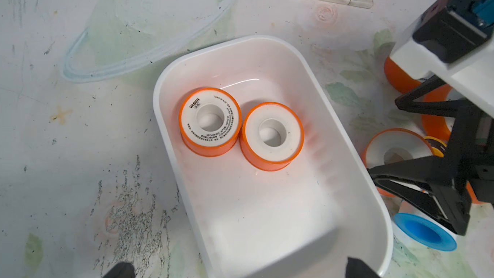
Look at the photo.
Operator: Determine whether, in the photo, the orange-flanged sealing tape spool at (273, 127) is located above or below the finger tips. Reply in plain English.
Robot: The orange-flanged sealing tape spool at (273, 127) appears above the finger tips in the photo.
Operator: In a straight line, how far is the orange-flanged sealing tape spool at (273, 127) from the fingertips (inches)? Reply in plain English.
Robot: The distance from the fingertips to the orange-flanged sealing tape spool at (273, 127) is 7.9 inches.
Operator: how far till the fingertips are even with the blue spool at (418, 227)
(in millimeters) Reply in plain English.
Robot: Along the tool axis, the blue spool at (418, 227) sits beyond the tool tip by 121 millimeters.
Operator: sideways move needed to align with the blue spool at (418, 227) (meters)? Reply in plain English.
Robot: Compared with the fingertips, the blue spool at (418, 227) sits off to the side by 0.191 meters to the right.
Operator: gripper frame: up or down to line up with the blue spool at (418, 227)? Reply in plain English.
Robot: For pointing at the blue spool at (418, 227), the required vertical shift in gripper coordinates is down.
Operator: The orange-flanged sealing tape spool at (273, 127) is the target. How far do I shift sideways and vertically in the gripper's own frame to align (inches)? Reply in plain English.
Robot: Aligning the claw with the orange-flanged sealing tape spool at (273, 127) in the gripper's frame takes 1.6 inches to the right and 1.8 inches down.
